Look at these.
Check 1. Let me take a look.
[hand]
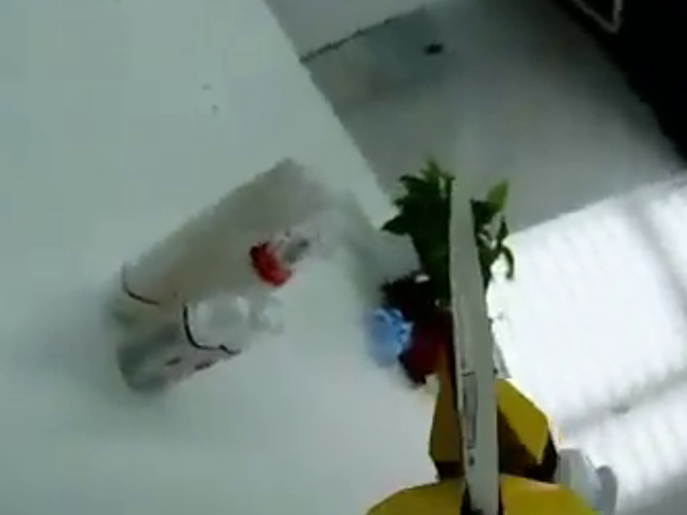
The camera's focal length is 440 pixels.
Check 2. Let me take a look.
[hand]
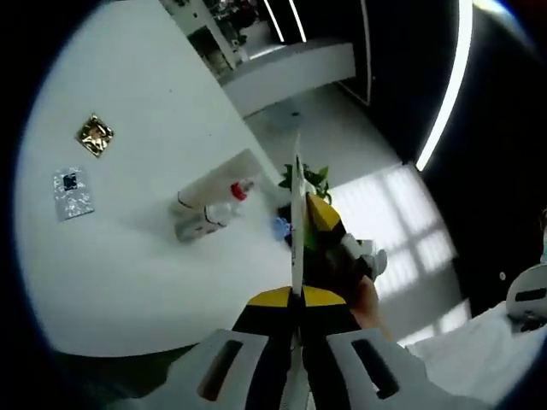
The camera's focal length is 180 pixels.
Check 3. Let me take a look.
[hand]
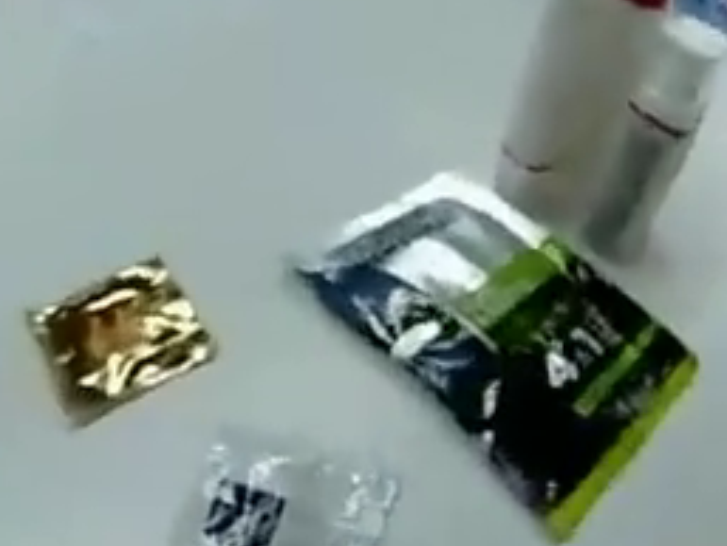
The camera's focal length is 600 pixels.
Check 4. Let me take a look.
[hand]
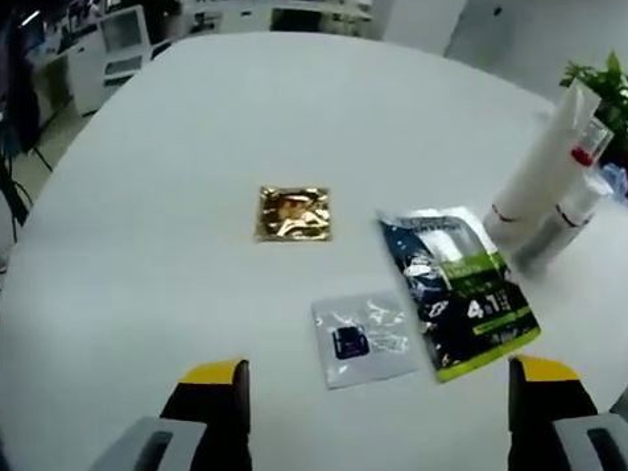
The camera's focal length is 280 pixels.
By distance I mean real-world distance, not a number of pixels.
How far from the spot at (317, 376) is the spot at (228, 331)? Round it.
Roughly 7cm.
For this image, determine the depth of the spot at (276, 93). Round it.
Roughly 41cm.
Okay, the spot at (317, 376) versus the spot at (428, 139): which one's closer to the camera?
The spot at (317, 376).
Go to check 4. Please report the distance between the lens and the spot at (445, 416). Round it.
Roughly 14cm.
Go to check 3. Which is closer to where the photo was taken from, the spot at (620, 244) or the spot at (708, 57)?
The spot at (708, 57).
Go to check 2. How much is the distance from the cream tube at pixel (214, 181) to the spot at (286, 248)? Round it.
Roughly 78cm.
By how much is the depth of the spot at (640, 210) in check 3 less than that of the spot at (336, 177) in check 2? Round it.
227cm.
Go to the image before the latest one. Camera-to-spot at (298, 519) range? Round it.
Roughly 18cm.
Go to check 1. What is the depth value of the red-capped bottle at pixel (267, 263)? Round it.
Roughly 30cm.
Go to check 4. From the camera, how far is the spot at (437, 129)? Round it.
Roughly 39cm.
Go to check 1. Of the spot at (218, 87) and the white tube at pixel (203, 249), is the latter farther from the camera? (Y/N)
N.
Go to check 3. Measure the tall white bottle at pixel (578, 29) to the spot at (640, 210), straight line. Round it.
Roughly 9cm.
